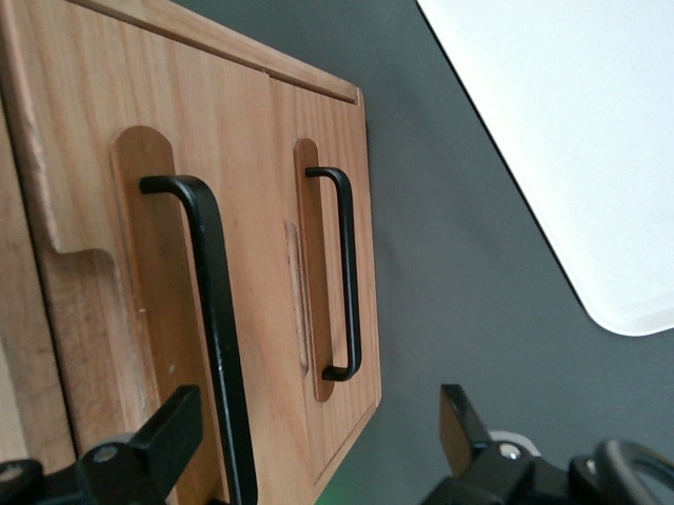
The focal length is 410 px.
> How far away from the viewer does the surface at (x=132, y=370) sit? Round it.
6 in
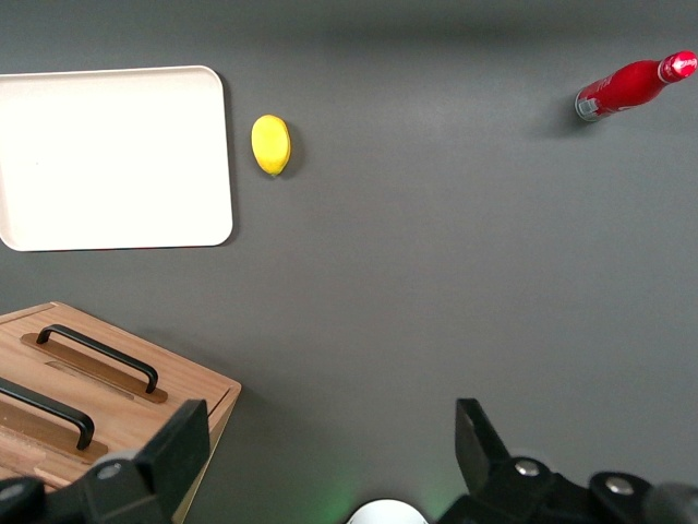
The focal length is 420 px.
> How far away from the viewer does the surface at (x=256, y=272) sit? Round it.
26 in
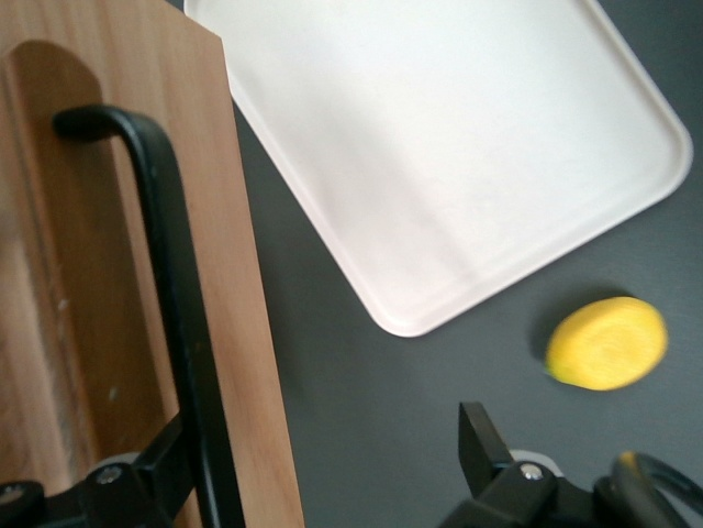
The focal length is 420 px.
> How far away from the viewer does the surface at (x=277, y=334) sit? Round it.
16 in
